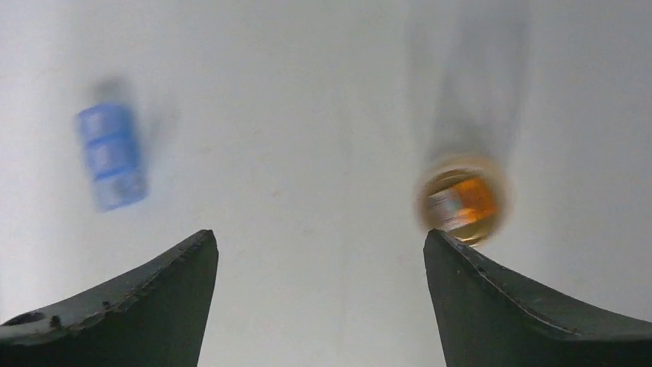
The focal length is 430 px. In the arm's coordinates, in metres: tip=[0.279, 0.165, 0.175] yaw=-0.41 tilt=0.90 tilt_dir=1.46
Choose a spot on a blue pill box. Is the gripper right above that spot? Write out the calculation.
Blue pill box: at (105, 120)
Where the gripper would land: (402, 206)
Gap right in the image ~ -0.238 m
Gap up in the image ~ 0.067 m
Image right, in the arm's axes = (cos(yaw), sin(yaw)) = (cos(-0.41), sin(-0.41)) = (0.917, -0.399)
Image up, in the arm's axes = (-sin(yaw), cos(yaw)) = (0.399, 0.917)
Move = gap right * image right + gap up * image up = -0.238 * (0.917, -0.399) + 0.067 * (0.399, 0.917) = (-0.192, 0.156) m
New position = tip + move = (0.279, 0.165) + (-0.192, 0.156) = (0.087, 0.321) m
Length of the move = sqrt((-0.192)**2 + 0.156**2) = 0.247 m
Lined up (within 0.02 m)? 0.247 >= 0.02, so no
